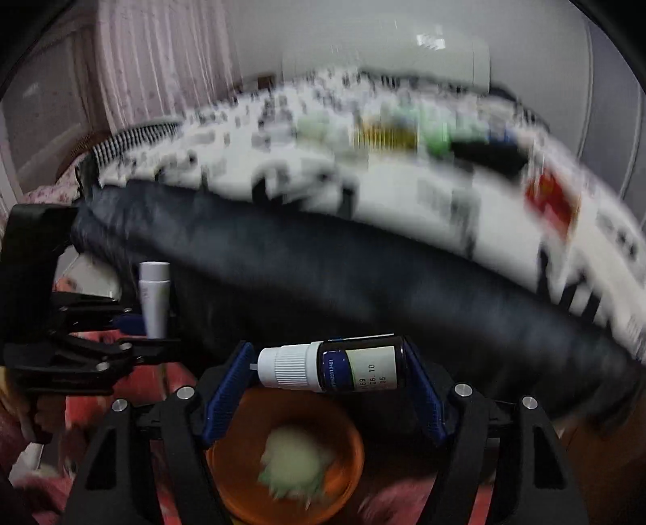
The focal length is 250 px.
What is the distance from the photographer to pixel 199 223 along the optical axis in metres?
0.227

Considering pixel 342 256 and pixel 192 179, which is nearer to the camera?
pixel 342 256

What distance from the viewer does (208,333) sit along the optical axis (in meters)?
0.283

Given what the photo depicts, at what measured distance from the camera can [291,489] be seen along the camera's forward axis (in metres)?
0.304

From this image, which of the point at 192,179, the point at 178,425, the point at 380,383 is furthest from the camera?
the point at 192,179

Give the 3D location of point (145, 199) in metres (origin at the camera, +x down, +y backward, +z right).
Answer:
(-0.116, -0.275, -0.259)

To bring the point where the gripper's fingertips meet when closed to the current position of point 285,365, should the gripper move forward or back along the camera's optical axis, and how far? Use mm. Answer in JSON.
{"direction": "back", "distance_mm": 32}

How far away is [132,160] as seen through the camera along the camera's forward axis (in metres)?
0.443

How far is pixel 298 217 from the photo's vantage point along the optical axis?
0.193 m

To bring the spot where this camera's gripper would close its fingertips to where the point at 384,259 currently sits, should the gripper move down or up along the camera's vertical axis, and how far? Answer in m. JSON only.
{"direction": "up", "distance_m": 0.051}

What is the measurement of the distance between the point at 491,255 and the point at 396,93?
82.7 centimetres

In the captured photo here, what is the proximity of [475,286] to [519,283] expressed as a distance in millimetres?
38

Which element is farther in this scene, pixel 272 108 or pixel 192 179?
pixel 272 108

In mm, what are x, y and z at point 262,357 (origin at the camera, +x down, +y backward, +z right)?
(34, -102, -27)

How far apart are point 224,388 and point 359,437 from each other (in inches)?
11.71

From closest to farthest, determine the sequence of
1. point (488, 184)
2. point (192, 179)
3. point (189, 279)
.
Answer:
point (488, 184)
point (189, 279)
point (192, 179)

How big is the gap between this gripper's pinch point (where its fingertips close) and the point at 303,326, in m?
0.076

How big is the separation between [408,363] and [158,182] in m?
0.392

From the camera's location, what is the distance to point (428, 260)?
15.6 cm

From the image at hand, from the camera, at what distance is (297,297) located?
0.613ft

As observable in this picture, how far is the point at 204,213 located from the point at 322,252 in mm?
143

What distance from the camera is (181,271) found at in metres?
0.240

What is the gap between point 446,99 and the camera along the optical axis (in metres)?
0.609

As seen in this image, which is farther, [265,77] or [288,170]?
[265,77]

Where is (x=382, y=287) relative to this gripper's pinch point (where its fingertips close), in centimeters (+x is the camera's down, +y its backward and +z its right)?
(-3.2, -3.3, 3.6)

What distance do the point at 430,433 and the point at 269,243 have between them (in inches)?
6.78

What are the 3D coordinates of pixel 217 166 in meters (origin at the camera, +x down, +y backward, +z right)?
(-0.156, -0.294, -0.148)
